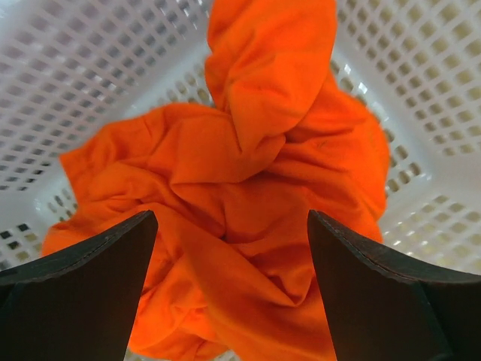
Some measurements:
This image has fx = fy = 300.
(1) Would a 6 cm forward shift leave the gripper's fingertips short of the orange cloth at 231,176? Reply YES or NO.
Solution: NO.
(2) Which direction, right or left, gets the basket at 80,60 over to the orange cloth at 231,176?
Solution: right
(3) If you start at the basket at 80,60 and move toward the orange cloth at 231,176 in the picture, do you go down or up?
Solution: down
